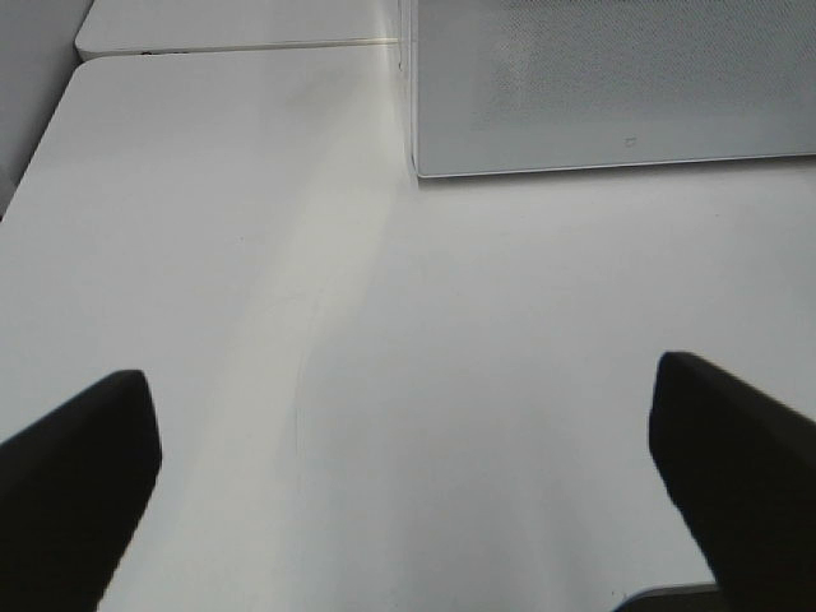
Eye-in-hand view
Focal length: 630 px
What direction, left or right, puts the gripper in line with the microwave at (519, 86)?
Right.
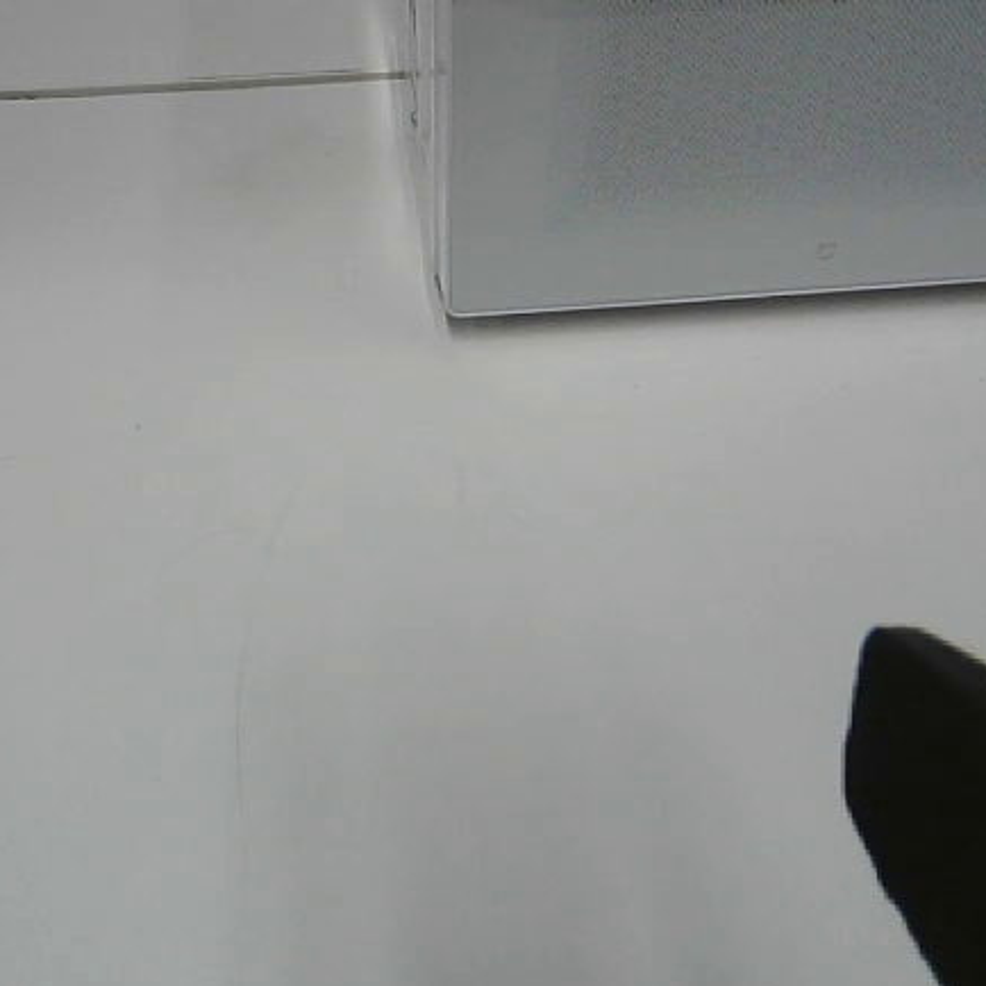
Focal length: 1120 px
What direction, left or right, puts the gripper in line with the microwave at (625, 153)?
Right.
